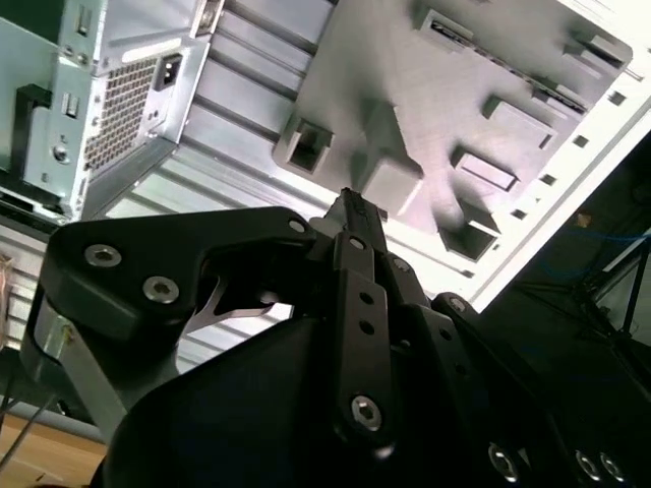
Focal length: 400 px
how far between the point at (168, 234) and the narrow point located at (352, 201)
A. 8.5 centimeters
B. 3.6 centimeters
C. 5.5 centimeters
A
At what distance from the camera does the point at (344, 22) appear?
A. 20.3 centimeters
B. 29.9 centimeters
B
Estimate depth: the narrow point located at (352, 201).
A. 32.5 centimeters
B. 16.0 centimeters
C. 7.9 centimeters
D. 3.9 centimeters
B
